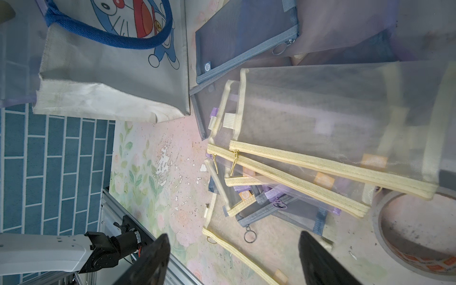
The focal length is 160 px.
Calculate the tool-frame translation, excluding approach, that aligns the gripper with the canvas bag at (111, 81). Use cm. Aligning the claw with the canvas bag at (111, 81) in the gripper's own frame takes 20.2 centimetres to the left and 5.9 centimetres up.
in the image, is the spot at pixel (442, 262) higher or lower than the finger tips In the image, the spot at pixel (442, 262) appears lower than the finger tips.
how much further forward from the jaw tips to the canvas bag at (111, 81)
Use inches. I'd say 8.8 inches.
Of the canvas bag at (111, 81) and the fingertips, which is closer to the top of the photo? The canvas bag at (111, 81) is nearer the top of the photo than the fingertips.
